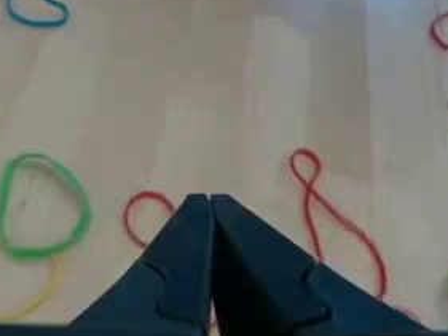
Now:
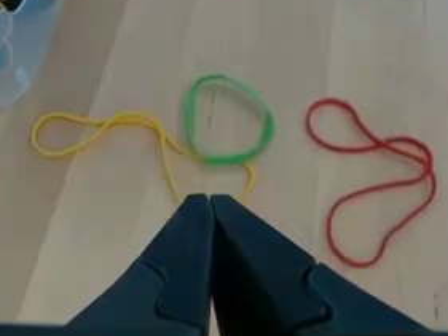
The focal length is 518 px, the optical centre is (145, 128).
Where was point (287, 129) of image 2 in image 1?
[103, 222]
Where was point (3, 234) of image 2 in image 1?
out of view
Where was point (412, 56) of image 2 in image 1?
[236, 156]
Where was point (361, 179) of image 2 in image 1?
hidden
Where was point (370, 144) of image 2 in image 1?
hidden
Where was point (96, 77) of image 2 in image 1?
out of view
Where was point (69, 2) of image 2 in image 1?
out of view
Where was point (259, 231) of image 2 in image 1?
on the gripper
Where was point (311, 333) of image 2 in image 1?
on the gripper
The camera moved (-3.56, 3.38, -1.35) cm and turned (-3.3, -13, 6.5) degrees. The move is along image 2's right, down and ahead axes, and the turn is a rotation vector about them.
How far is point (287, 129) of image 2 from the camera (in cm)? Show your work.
Same point in image 1: (103, 222)
Lens distortion: small
With the camera's turn undone = (103, 222) rotated by (3.3, 13, -6.5) degrees = (230, 190)
Disparity in y = 190 - 129 = 61 px
Pixels from centre = 190 - 128 = 62 px
Depth = (focal length * move down - pixels from centre * move ahead) / disparity = (518 * 3.38 - 62 * (-1.35)) / 61 = (1750.84 - (-83.7)) / 61 = 1834.54 / 61 = 30.1 cm
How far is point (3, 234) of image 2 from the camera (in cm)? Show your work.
Same point in image 1: out of view, so can't triangulate
Depth ~ 28.6 cm
